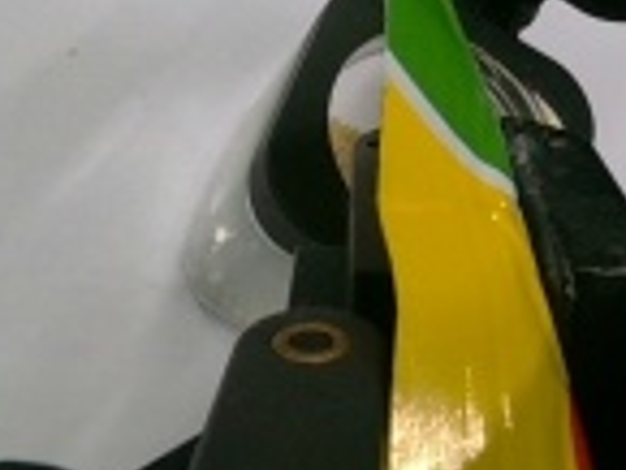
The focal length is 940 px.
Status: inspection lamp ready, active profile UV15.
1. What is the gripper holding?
A shiny packet or wrapper, it seems
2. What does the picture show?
A blurry close-up shows dark gripper parts around a glossy yellow and green item, with a pale surface behind.
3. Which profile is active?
The active profile is UV15.
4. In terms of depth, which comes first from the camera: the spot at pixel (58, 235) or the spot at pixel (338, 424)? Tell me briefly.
The nearer one is the spot at pixel (338, 424).
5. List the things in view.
Black gripper parts, glossy yellow and green item, translucent rounded piece, pale surface
